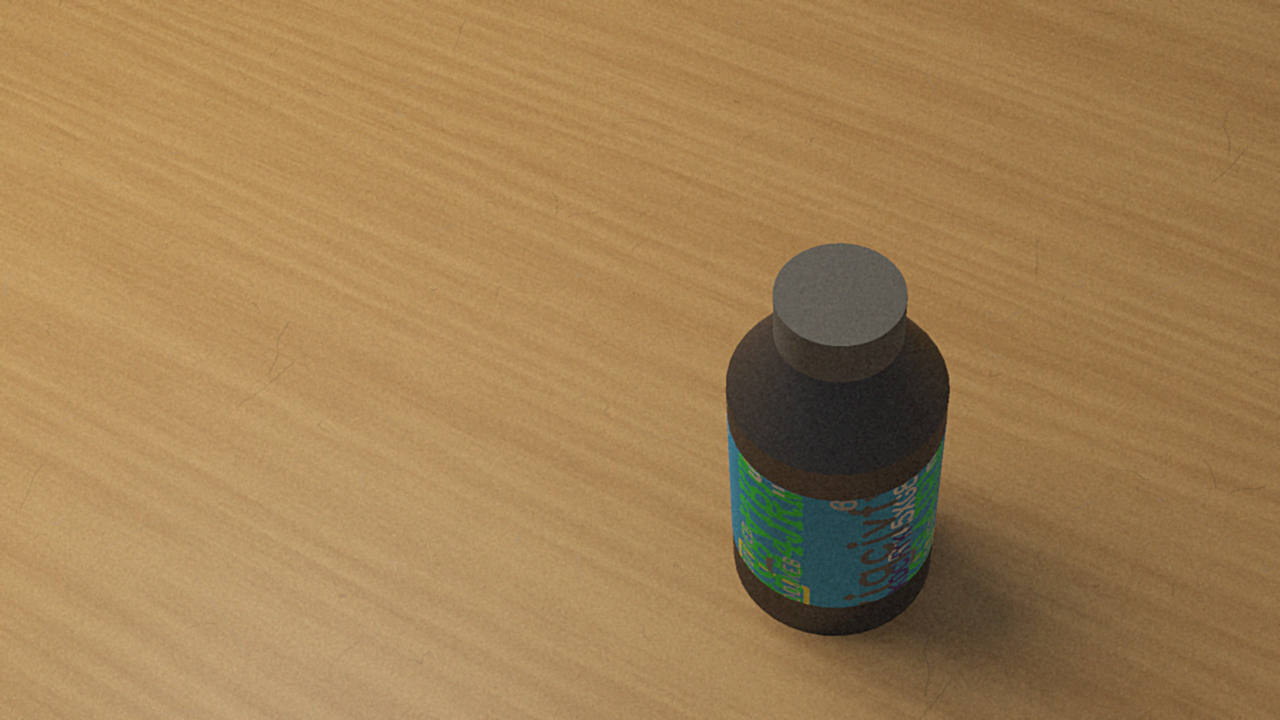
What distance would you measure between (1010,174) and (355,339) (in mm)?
211

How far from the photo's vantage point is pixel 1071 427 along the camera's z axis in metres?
0.500

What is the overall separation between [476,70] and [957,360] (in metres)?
0.199

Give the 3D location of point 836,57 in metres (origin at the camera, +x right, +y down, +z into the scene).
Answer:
(0.066, -0.102, 0.600)

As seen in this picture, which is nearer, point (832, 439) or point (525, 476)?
point (832, 439)

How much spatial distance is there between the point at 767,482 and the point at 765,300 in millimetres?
126

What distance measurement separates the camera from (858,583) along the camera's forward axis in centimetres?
44.4

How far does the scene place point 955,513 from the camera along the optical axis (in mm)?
486

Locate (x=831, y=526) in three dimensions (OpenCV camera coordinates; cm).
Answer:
(4.6, 4.0, 42.3)

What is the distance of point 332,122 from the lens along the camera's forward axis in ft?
1.958

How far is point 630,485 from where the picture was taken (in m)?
0.498

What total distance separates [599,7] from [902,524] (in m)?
0.264

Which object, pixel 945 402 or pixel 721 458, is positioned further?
pixel 721 458

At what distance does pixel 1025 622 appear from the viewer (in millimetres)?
464

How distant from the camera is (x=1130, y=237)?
54.2 centimetres

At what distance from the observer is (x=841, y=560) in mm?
435

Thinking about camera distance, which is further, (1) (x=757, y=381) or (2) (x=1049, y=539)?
(2) (x=1049, y=539)
